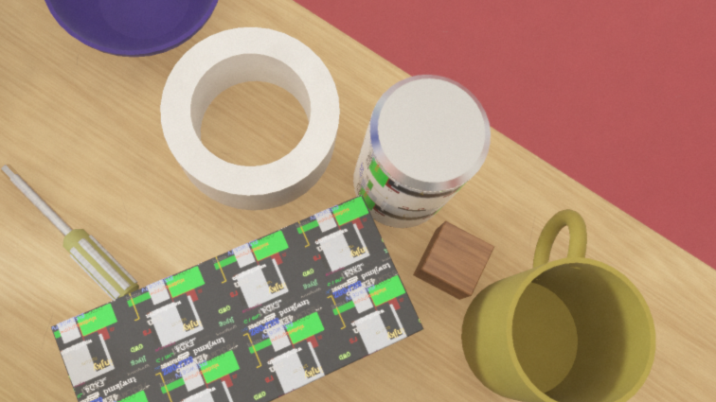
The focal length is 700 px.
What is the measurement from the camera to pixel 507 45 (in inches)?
58.60

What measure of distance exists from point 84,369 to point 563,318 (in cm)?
30.4

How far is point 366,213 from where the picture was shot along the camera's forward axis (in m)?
0.42

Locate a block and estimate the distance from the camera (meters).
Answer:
[454, 261], 0.447 meters

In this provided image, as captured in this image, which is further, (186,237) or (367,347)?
(186,237)

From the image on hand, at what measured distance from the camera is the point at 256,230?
0.48 m

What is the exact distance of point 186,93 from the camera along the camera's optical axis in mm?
443

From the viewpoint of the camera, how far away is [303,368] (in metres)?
0.40

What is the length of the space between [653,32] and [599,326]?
1274 millimetres

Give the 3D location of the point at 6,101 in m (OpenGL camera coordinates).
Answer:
(-0.241, 0.068, -0.481)

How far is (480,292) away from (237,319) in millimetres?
168

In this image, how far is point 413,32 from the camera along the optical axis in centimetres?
147.7

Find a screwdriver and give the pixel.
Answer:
(80, 244)

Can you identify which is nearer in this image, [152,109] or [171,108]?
[171,108]

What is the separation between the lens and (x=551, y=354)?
472 mm

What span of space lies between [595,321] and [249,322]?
0.22 meters

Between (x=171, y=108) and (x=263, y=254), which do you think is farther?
(x=171, y=108)

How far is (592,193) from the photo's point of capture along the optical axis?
0.50 m

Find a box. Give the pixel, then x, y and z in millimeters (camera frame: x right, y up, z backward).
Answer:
[240,326], at (-68, -72, -404)

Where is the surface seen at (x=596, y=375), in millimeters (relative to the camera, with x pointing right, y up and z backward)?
(144, -106, -425)
